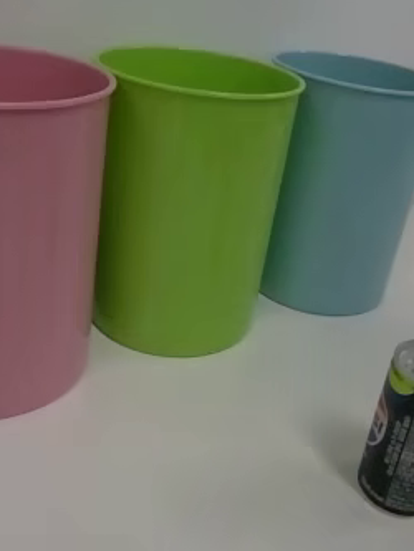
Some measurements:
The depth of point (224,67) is 56 cm.
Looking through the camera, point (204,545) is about 38 cm away.
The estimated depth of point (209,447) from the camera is 45 cm.
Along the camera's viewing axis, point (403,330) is 61 cm out.
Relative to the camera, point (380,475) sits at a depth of 41 cm.
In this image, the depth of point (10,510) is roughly 38 cm.
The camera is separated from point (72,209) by 41 cm.
